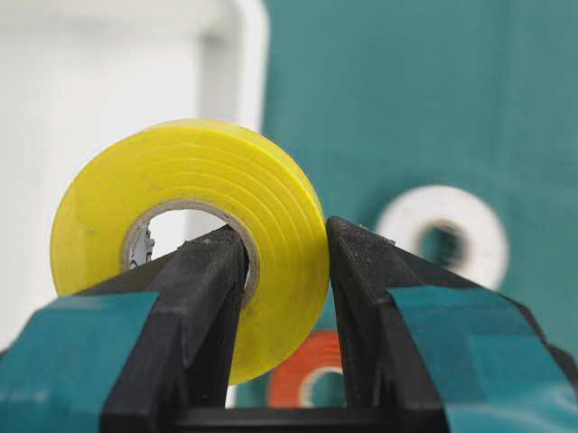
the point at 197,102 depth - 363 millimetres
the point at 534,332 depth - 78 millimetres
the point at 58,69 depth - 361 millimetres
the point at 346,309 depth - 123 millimetres
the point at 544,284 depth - 367 millimetres
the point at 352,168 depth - 365 millimetres
